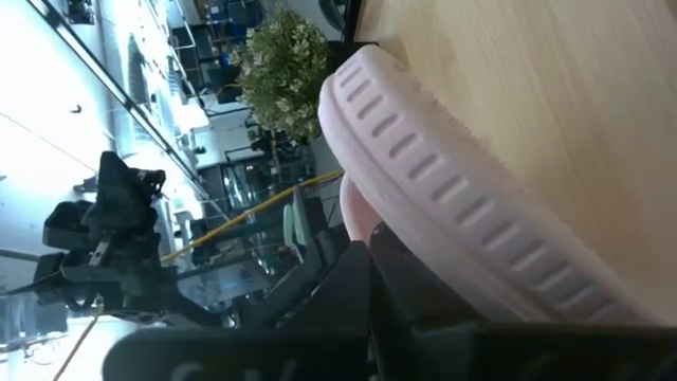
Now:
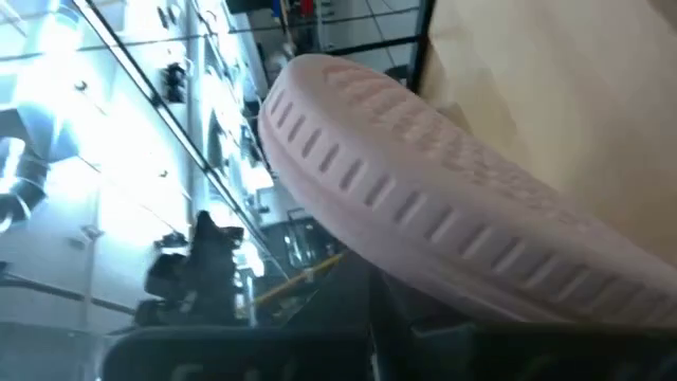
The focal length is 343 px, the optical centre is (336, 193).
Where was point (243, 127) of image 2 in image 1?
[170, 58]
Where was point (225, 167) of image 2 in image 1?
[152, 104]
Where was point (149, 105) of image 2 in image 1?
[46, 24]
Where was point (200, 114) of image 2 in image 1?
[115, 40]
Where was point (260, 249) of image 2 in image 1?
[197, 191]
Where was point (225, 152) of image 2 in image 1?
[151, 87]
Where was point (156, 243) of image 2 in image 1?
[75, 189]
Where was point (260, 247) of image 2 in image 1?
[197, 189]
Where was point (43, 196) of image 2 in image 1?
out of view
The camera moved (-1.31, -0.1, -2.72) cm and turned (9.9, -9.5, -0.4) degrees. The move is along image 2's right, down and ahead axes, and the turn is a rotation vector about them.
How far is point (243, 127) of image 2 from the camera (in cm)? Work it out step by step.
Same point in image 1: (170, 58)
Lens distortion: small
Corrected for the turn = (170, 58) rotated by (-9.9, 9.5, 0.4) degrees = (242, 128)
Disparity in x = 242 - 243 = -1 px, too small to triangulate
Depth by eye ≈ 445.1 cm
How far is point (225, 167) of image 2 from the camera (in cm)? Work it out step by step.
Same point in image 1: (152, 104)
Lens distortion: small
Corrected for the turn = (152, 104) rotated by (-9.9, 9.5, 0.4) degrees = (224, 168)
Disparity in x = 224 - 225 = -1 px, too small to triangulate
Depth by eye ≈ 445.1 cm
